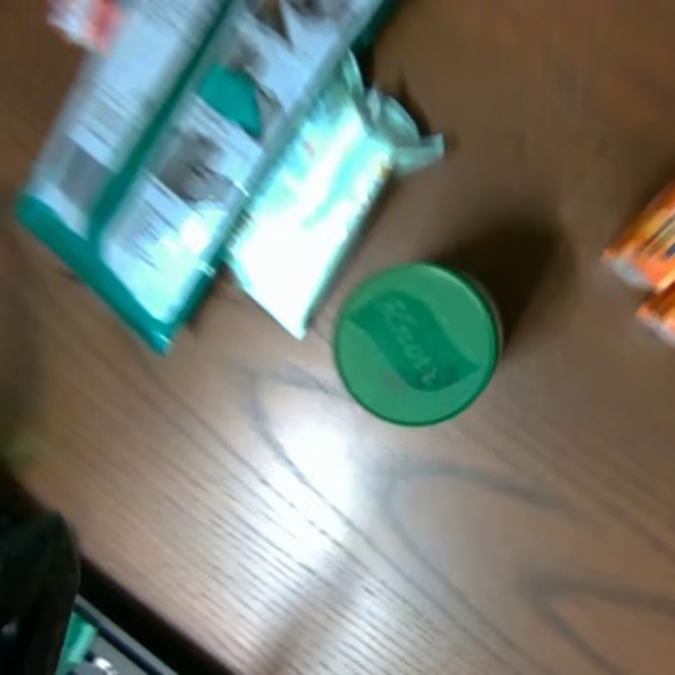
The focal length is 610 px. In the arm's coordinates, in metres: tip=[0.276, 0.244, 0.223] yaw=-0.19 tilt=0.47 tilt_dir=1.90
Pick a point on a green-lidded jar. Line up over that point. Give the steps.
Green-lidded jar: at (419, 338)
Going straight down, the gripper lands at: (464, 417)
Gap right in the picture ≈ -0.018 m
Gap up in the picture ≈ 0.030 m
Picture right, in the arm's axes = (cos(yaw), sin(yaw)) = (cos(-0.19), sin(-0.19)) = (0.982, -0.189)
Picture up, in the arm's axes = (-sin(yaw), cos(yaw)) = (0.189, 0.982)
Move = gap right · picture right + gap up · picture up = -0.018 · (0.982, -0.189) + 0.030 · (0.189, 0.982) = (-0.012, 0.033) m
New position = tip + move = (0.276, 0.244) + (-0.012, 0.033) = (0.264, 0.277) m
Distance to move = √((-0.012)² + 0.033²) = 0.035 m
Lined up already (within 0.02 m)? 0.035 ≥ 0.02, so no
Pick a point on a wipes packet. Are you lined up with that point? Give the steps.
Wipes packet: at (360, 147)
Going straight down, the gripper lands at: (464, 417)
Gap right in the picture ≈ -0.055 m
Gap up in the picture ≈ 0.120 m
Picture right, in the arm's axes = (cos(yaw), sin(yaw)) = (cos(-0.19), sin(-0.19)) = (0.982, -0.189)
Picture up, in the arm's axes = (-sin(yaw), cos(yaw)) = (0.189, 0.982)
Move = gap right · picture right + gap up · picture up = -0.055 · (0.982, -0.189) + 0.120 · (0.189, 0.982) = (-0.031, 0.128) m
New position = tip + move = (0.276, 0.244) + (-0.031, 0.128) = (0.245, 0.372) m
Distance to move = √((-0.031)² + 0.128²) = 0.132 m
Lined up (within 0.02 m)? 0.132 ≥ 0.02, so no
